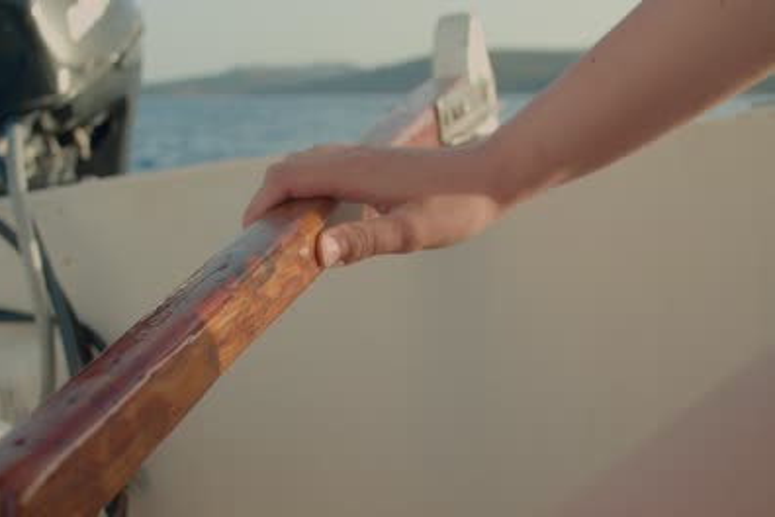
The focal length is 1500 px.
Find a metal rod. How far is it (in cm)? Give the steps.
Location: (30, 255)
Edge pixels: (12, 126), (51, 392)
Size in pixels = √((51 - 12)² + (392 - 126)²) = 269 px
True size ≈ 34.0 cm
Distance from the camera = focal length × true size / size in pixels = 1500 × 34.0 / 269 = 189.6 cm
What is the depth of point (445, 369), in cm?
185.0
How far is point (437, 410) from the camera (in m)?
1.869
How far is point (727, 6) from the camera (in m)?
1.130
